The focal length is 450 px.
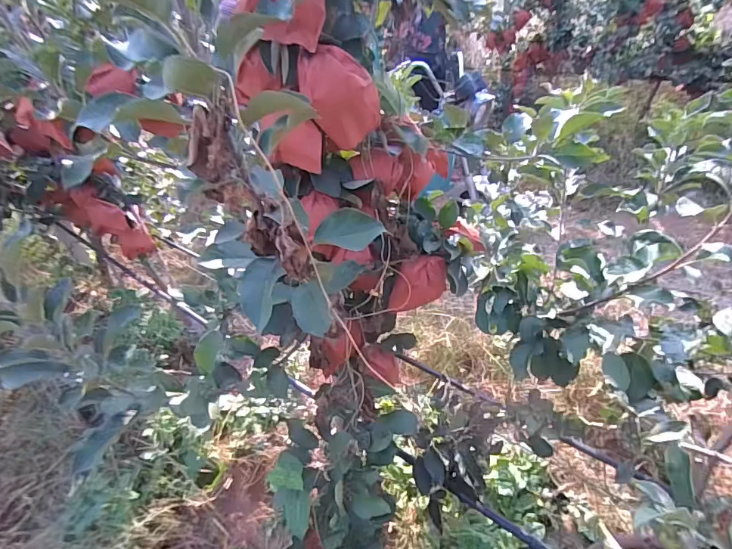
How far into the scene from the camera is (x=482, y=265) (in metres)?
0.75

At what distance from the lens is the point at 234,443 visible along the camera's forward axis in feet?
4.63

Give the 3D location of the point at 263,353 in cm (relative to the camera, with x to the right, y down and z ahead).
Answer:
(-18.3, 14.1, 79.9)

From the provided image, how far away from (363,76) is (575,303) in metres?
0.56

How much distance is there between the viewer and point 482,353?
5.281 ft

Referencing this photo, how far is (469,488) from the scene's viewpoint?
87.5 centimetres

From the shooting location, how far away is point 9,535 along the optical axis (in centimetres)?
138.6

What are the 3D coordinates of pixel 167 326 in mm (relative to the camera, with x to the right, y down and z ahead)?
(-828, 216, 1867)

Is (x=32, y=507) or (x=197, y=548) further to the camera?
(x=32, y=507)

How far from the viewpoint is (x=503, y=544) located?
3.498 ft

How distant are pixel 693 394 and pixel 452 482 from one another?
0.45m

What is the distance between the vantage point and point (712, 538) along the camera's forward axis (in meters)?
0.44

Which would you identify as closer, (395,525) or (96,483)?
(395,525)

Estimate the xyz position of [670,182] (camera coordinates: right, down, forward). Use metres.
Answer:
(0.676, -0.204, 0.993)

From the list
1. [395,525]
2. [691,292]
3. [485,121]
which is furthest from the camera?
[485,121]

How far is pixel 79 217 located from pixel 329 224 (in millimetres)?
1258

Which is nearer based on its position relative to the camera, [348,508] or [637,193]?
[348,508]

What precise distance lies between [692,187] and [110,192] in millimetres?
1550

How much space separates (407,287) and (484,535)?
2.344 feet

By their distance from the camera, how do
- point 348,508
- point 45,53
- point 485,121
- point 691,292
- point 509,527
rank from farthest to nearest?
point 485,121 → point 691,292 → point 509,527 → point 348,508 → point 45,53

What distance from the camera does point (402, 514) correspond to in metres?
1.14

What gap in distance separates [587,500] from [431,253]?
0.90 metres

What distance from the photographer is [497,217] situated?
1.29 m
